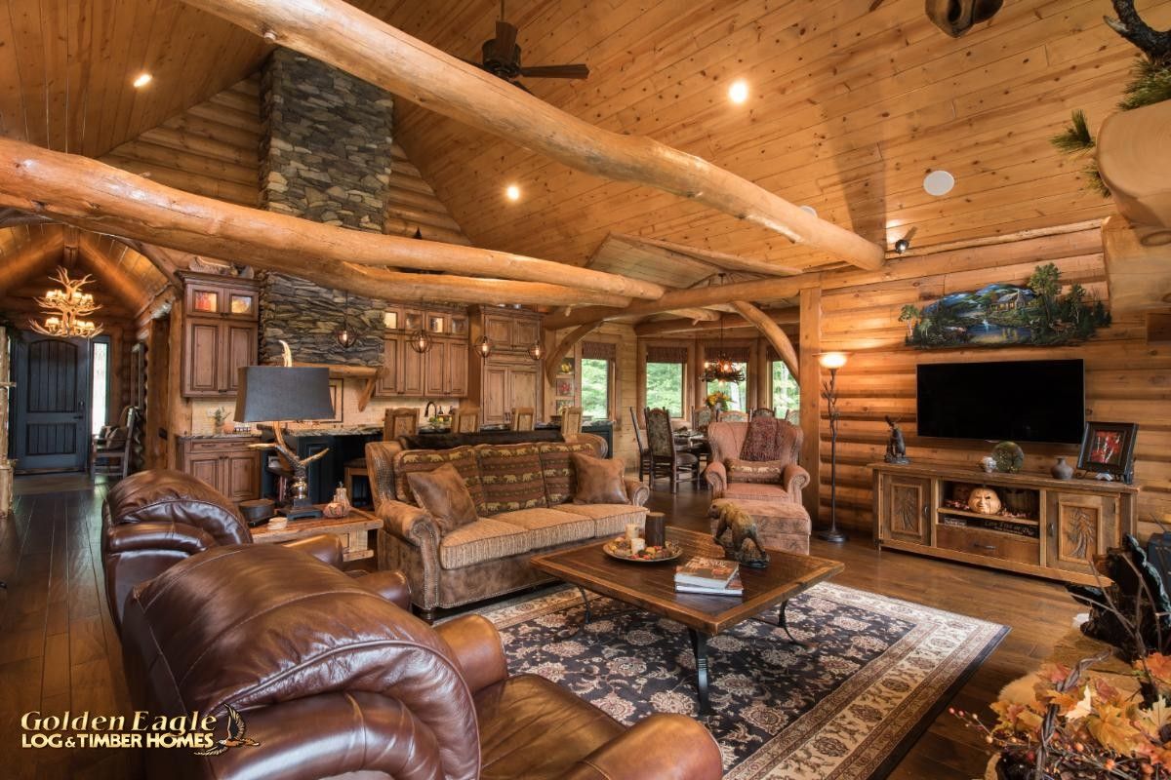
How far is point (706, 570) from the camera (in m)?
2.590
